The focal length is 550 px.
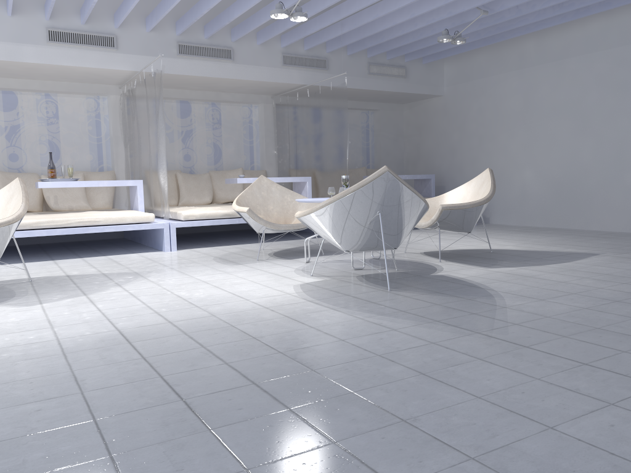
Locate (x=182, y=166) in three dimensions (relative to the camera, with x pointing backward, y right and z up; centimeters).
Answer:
(-785, -192, 100)

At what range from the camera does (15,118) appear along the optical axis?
22.1ft

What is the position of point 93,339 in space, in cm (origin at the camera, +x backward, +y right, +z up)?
(-242, -99, -46)

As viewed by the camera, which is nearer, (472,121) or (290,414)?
(290,414)

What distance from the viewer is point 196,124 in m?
7.91

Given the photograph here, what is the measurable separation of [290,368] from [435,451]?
74 centimetres

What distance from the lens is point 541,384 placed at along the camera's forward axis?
1756mm

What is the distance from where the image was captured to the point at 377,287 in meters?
3.44

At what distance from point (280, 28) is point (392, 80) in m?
2.32

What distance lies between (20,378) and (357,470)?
133 cm

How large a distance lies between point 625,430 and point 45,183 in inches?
224

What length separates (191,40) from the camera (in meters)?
6.59

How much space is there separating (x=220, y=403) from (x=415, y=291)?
184 centimetres

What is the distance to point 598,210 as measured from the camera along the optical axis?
664cm

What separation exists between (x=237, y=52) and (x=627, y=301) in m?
5.49

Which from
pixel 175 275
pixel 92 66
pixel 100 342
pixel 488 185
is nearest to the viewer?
pixel 100 342

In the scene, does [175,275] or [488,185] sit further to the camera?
[488,185]

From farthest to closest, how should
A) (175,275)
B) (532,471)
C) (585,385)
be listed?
(175,275) > (585,385) > (532,471)

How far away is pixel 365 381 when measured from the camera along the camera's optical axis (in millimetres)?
1824

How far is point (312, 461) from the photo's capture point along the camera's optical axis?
1.31 meters

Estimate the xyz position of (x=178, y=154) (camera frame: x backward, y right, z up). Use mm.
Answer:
(-7815, -1961, 1168)

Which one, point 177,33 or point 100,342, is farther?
point 177,33

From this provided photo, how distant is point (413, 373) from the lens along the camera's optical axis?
189 cm
